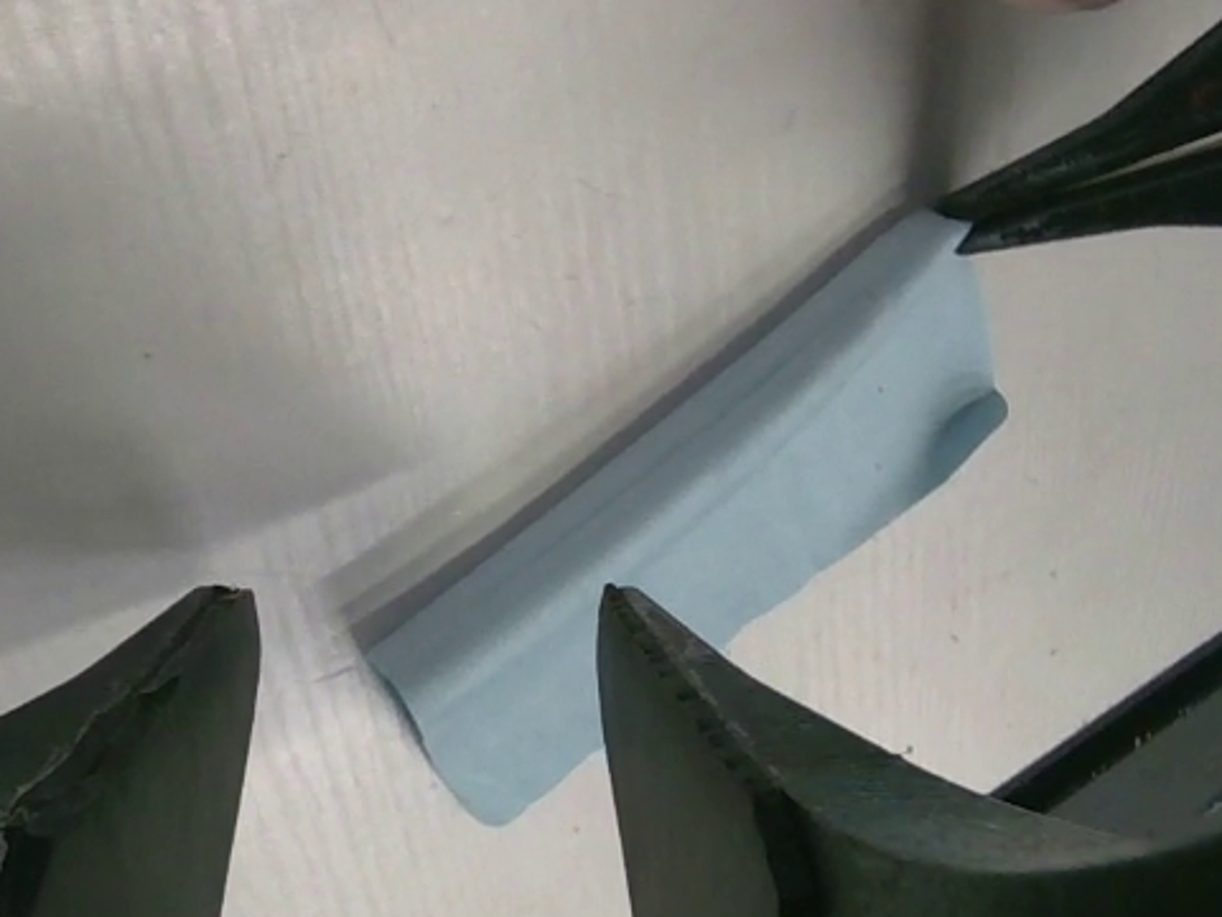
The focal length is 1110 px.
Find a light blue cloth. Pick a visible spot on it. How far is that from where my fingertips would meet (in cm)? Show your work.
Where the fingertips would meet: at (451, 623), depth ~ 14.9 cm
Light blue cloth: at (843, 416), depth ~ 21.6 cm
Ahead = object depth - fingertip depth = 21.6 - 14.9 = 6.7 cm
Right of the fingertips ~ 7.5 cm
Down from the fingertips ~ -3.2 cm
Distance = sqrt(ahead**2 + right**2 + down**2) = sqrt(6.7**2 + 7.5**2 + (-3.2)**2) = 10.6 cm
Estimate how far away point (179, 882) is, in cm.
10.6
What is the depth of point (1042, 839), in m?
0.069
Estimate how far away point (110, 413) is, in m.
0.147
